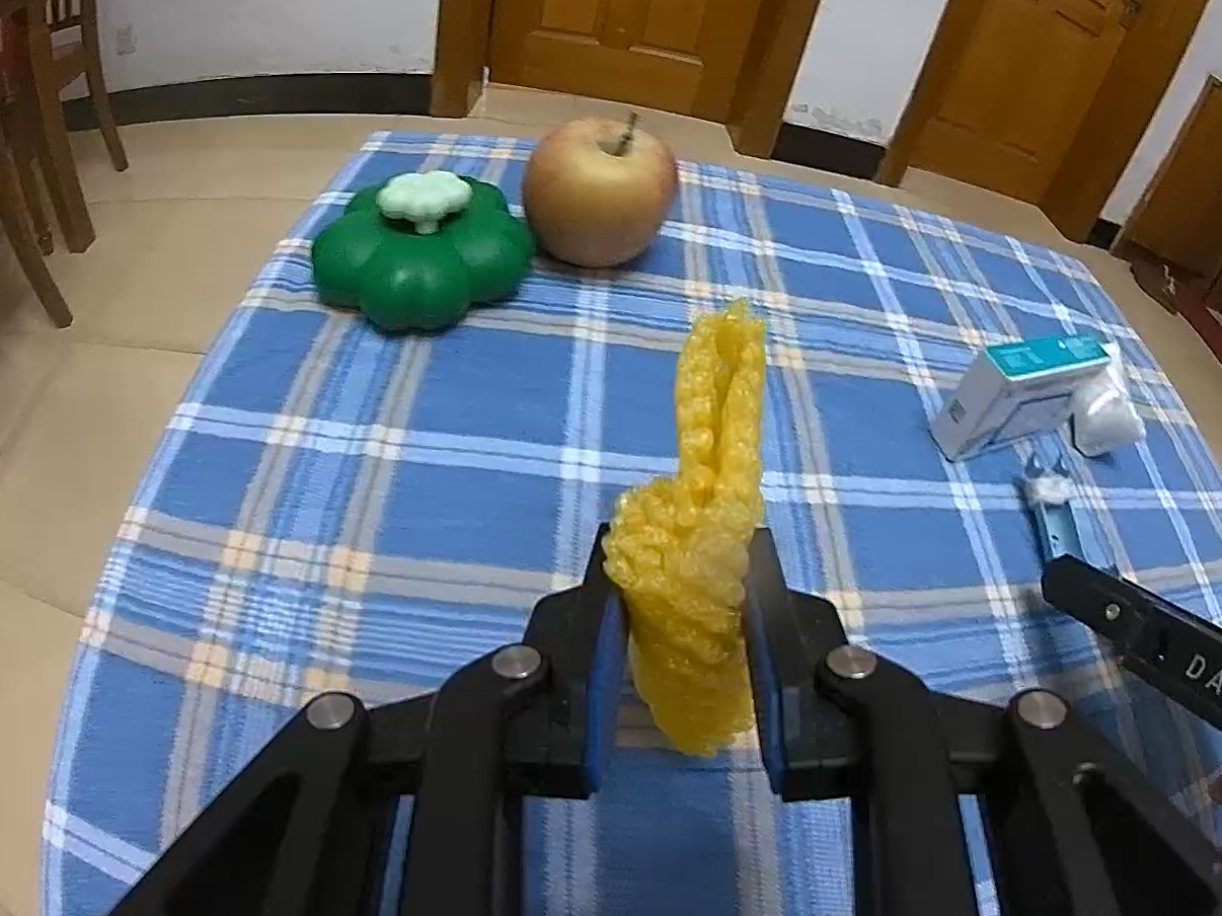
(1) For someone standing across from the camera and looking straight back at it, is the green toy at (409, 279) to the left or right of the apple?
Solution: Right.
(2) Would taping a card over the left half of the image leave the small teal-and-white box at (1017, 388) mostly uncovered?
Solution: Yes.
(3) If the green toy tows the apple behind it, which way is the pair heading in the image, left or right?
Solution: Left.
